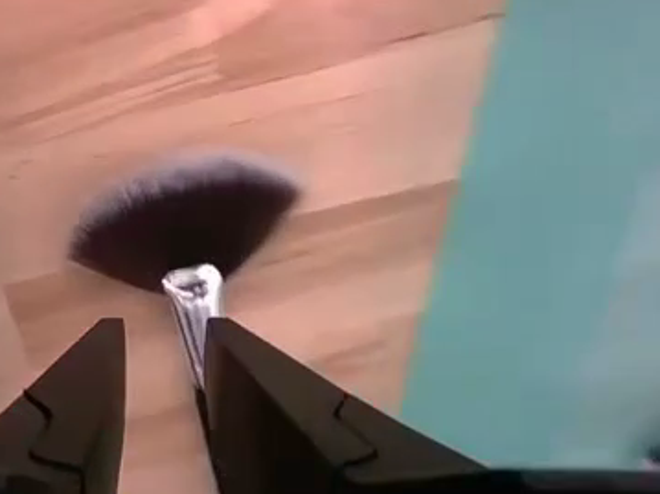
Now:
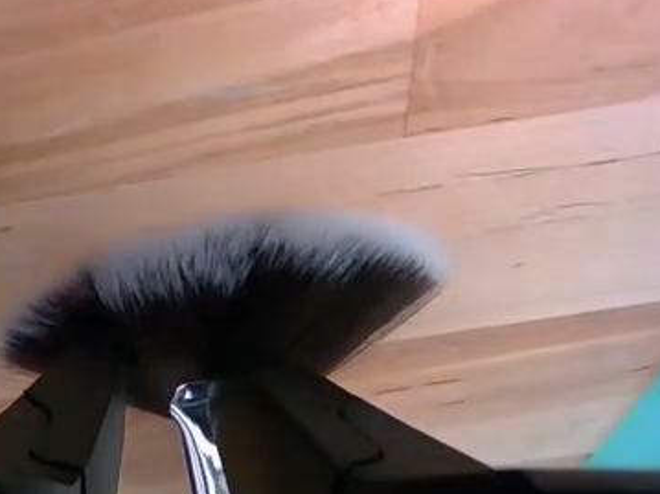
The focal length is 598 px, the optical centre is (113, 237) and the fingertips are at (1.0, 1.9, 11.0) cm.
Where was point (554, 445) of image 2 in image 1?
[393, 305]
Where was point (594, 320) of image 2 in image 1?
[387, 201]
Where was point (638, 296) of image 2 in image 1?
[402, 185]
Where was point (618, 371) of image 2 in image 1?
[411, 243]
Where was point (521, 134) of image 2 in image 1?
[292, 86]
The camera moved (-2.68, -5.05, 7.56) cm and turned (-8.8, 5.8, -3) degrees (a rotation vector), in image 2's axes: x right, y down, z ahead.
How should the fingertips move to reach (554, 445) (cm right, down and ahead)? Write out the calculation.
Same point in image 1: (393, 305)
Lens distortion: small
With the camera's turn undone = (393, 305) rotated by (8.8, -5.8, 3) degrees = (319, 224)
Disparity in x = 319 - 554 = -235 px
Pixels from centre = 319 - 113 = 206 px
Depth = (focal length * move right - pixels from centre * move ahead) / disparity = (598 * (-2.68) - 206 * 7.56) / (-235) = (-1602.64 - 1557.36) / (-235) = -3160 / (-235) = 13.4 cm
Right of the camera = (x - centre x) * depth / focal length = (554 - 113) * 13.4 / 598 = 9.9 cm
Down from the camera = (y - centre y) * depth / focal length = (445 - 237) * 13.4 / 598 = 4.7 cm
From the fingertips = (right, down, depth) - fingertips = (9.9, 4.7, 13.4) - (1.0, 1.9, 11.0) = (8.9, 2.8, 2.4) cm
Between the fingers? no
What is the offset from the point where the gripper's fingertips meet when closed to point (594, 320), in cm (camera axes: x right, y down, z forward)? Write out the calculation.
Same point in image 1: (387, 201)
Lens distortion: small
With the camera's turn undone = (387, 201) rotated by (8.8, -5.8, 3) degrees = (325, 123)
Disparity in x = 325 - 594 = -269 px
Pixels from centre = 325 - 113 = 212 px
Depth = (focal length * move right - pixels from centre * move ahead) / disparity = (598 * (-2.68) - 212 * 7.56) / (-269) = (-1602.64 - 1602.72) / (-269) = -3205.36 / (-269) = 11.9 cm
Right of the camera = (x - centre x) * depth / focal length = (594 - 113) * 11.9 / 598 = 9.6 cm
Down from the camera = (y - centre y) * depth / focal length = (320 - 237) * 11.9 / 598 = 1.7 cm
From the fingertips = (right, down, depth) - fingertips = (9.6, 1.7, 11.9) - (1.0, 1.9, 11.0) = (8.6, -0.2, 0.9) cm
Between the fingers? no
